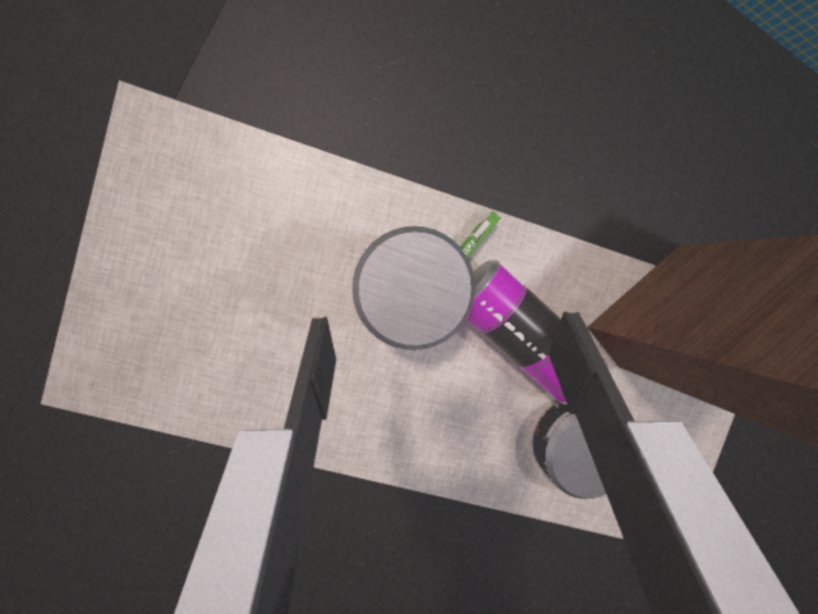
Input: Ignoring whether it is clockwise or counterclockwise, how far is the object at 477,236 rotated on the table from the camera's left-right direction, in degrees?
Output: 51
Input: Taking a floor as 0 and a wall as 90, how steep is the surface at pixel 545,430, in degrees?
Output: 90
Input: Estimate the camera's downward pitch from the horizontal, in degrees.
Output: 81
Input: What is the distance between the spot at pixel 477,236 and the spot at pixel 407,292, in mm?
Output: 121
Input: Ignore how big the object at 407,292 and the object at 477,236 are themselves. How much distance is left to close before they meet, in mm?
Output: 9
